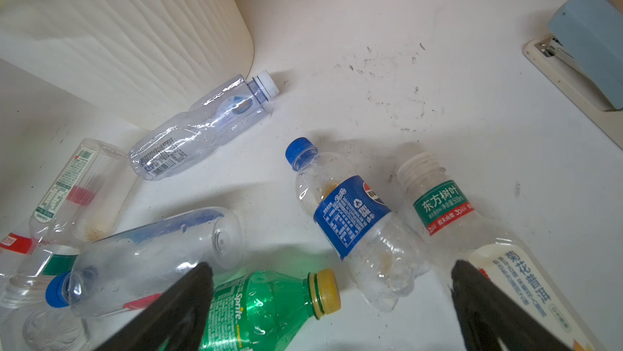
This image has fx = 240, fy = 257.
1. Which way should a virtual pan shift the view, left or right, so that the pale blue stapler at (x=607, y=66) drifts toward the centre?
(a) left
(b) right
(b)
2. With x increasing rightward in the image, would sorting the list [the green bottle at (x=263, y=307), the pale blue stapler at (x=607, y=66)] by ascending x leave it unchanged?
(a) yes
(b) no
(a)
